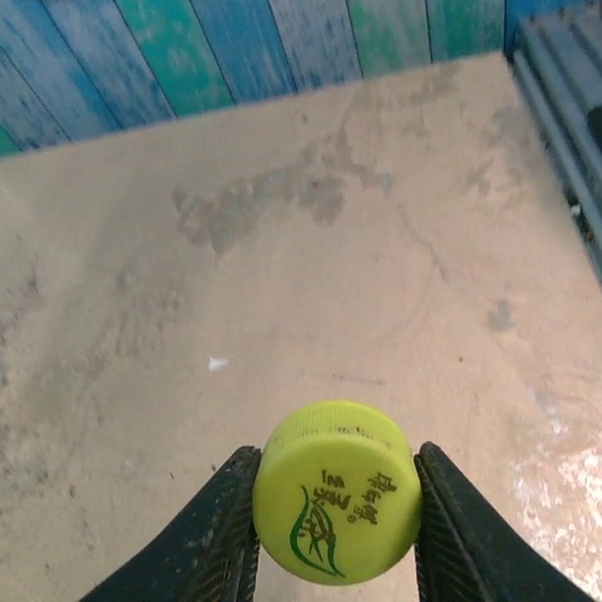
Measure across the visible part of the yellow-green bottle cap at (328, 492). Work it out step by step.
True size ~ 2.8 cm
Edge pixels: (253, 492), (420, 492)
Apparent size = 420 - 253 = 167 px
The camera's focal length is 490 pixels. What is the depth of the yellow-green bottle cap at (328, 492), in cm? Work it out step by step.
Distance from the camera = focal length * true size / apparent size = 490 * 2.8 / 167 = 8.2 cm
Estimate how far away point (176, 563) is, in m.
0.060
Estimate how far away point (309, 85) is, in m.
0.585
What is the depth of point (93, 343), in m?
0.351
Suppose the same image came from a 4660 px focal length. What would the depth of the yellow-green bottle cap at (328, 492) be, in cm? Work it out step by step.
Distance from the camera = focal length * true size / apparent size = 4660 * 2.8 / 167 = 78.1 cm
